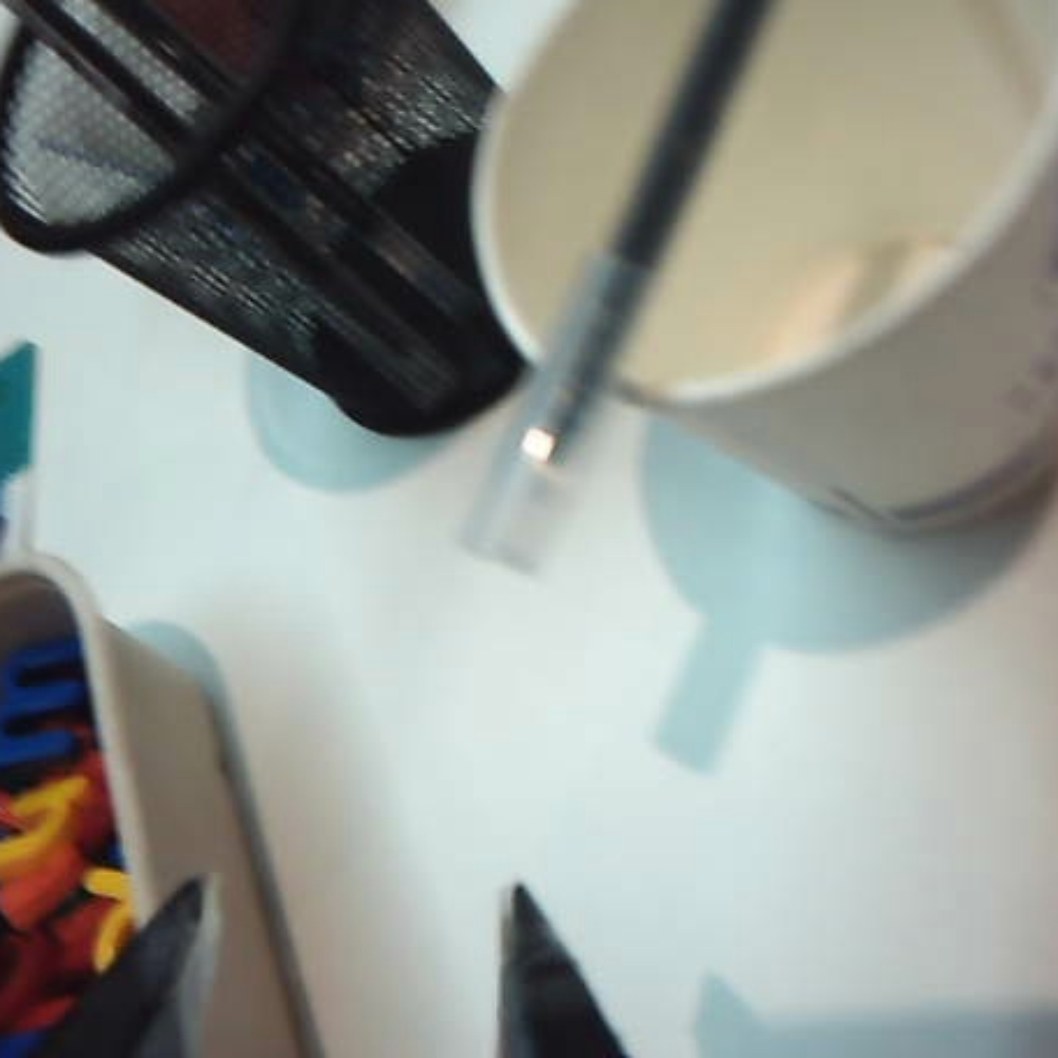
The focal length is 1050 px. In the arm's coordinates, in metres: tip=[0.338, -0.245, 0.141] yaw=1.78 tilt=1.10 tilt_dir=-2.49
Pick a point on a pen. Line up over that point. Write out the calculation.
Pen: pixel (622, 267)
Spot straight below the gripper: (823, 964)
Offset right in the image ≈ 0.025 m, after correcting for the viewing angle (in raw pixels, the point is left of the landing spot)
Offset up in the image ≈ 0.068 m
Image right, in the arm's axes = (cos(yaw), sin(yaw)) = (cos(1.78), sin(1.78)) = (-0.208, 0.978)
Image up, in the arm's axes = (-sin(yaw), cos(yaw)) = (-0.978, -0.208)
Move = offset right × image right + offset up × image up = 0.025 × (-0.208, 0.978) + 0.068 × (-0.978, -0.208) = (-0.072, 0.010) m
New position = tip + move = (0.338, -0.245) + (-0.072, 0.010) = (0.266, -0.235) m
Distance to move = √((-0.072)² + 0.010²) = 0.073 m
Lined up before the move (within 0.02 m)? 0.073 ≥ 0.02, so no
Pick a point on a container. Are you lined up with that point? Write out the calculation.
Container: pixel (240, 168)
Spot straight below the gripper: (823, 964)
Offset right in the image ≈ -0.041 m
Offset up in the image ≈ 0.116 m
Image right, in the arm's axes = (cos(yaw), sin(yaw)) = (cos(1.78), sin(1.78)) = (-0.208, 0.978)
Image up, in the arm's axes = (-sin(yaw), cos(yaw)) = (-0.978, -0.208)
Move = offset right × image right + offset up × image up = -0.041 × (-0.208, 0.978) + 0.116 × (-0.978, -0.208) = (-0.105, -0.064) m
New position = tip + move = (0.338, -0.245) + (-0.105, -0.064) = (0.233, -0.309) m
Distance to move = √((-0.105)² + (-0.064)²) = 0.123 m
Lined up (within 0.02 m)? 0.123 ≥ 0.02, so no
